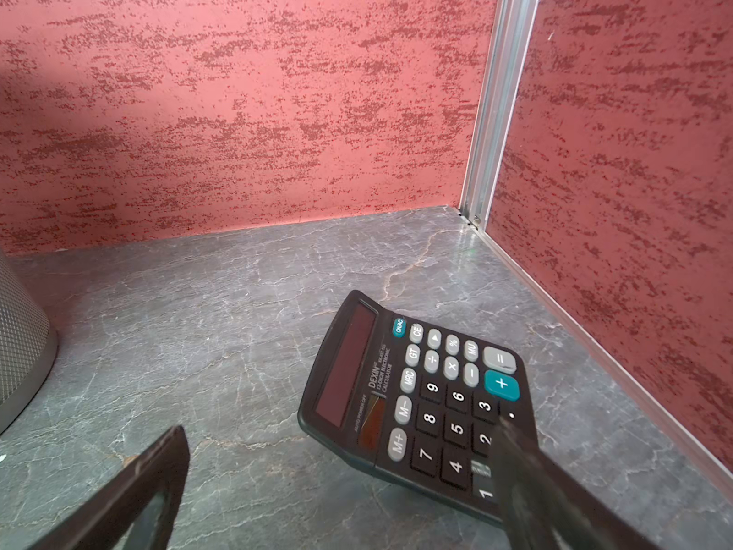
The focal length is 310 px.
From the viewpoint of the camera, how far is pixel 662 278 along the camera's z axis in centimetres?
28.3

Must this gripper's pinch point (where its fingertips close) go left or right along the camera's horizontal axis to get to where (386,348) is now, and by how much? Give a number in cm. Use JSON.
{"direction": "right", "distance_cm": 2.5}

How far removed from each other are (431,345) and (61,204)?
503 mm

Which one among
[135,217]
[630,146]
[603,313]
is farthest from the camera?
[135,217]

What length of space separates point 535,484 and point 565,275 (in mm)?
360

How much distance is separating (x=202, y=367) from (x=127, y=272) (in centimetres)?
19.7

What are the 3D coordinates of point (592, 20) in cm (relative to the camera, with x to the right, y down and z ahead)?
(20.9, -22.4, 30.9)

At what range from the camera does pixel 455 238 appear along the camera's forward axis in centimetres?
41.0

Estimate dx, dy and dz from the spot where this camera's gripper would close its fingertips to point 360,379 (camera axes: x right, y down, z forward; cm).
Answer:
(0.6, 1.8, 11.9)

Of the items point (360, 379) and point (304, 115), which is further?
point (304, 115)

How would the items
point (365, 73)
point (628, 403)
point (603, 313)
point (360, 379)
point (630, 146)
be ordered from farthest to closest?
point (365, 73) > point (603, 313) > point (630, 146) > point (628, 403) > point (360, 379)

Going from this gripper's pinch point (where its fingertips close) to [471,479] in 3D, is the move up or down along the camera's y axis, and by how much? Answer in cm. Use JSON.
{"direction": "down", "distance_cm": 5.9}

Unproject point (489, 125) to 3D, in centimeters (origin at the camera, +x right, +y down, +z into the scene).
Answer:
(16.6, -19.2, 43.8)

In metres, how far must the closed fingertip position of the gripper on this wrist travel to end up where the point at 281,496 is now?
0.126

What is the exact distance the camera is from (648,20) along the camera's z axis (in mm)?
266

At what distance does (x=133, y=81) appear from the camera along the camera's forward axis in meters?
0.325

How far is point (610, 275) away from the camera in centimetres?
32.7

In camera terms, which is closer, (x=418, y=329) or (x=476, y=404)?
(x=476, y=404)

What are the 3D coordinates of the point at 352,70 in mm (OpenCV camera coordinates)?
(-18, -238, 379)

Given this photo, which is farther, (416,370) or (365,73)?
(365,73)

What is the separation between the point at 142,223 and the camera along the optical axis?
1.373 ft

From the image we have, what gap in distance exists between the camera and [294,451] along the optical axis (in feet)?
0.675

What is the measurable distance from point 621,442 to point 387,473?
158mm

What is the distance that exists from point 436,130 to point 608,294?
277mm

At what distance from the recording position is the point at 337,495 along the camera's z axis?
18.8cm

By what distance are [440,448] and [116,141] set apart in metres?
0.466

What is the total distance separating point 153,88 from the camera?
334 millimetres
